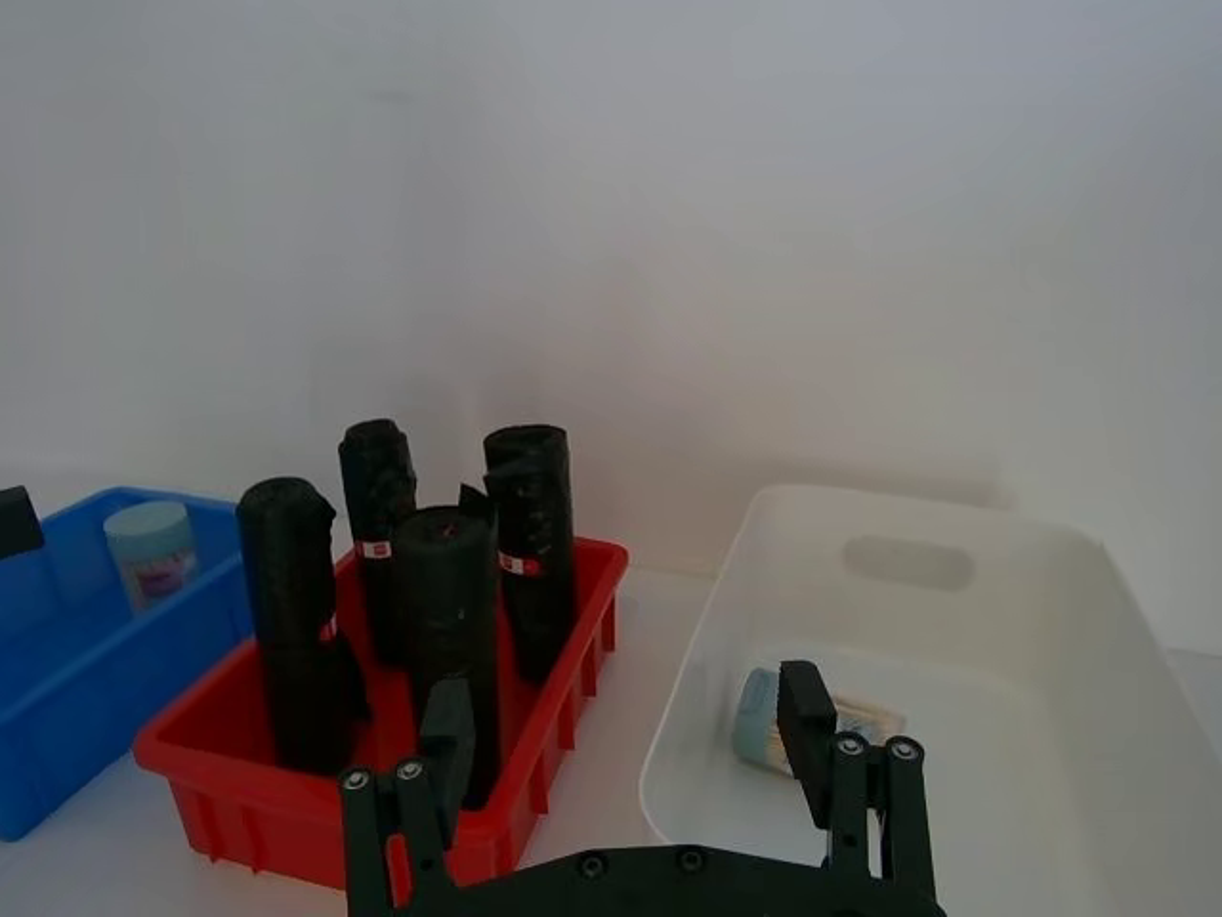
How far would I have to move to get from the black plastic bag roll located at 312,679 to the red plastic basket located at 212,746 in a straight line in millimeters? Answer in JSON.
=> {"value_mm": 56}
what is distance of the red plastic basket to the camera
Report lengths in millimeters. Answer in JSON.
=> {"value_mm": 367}
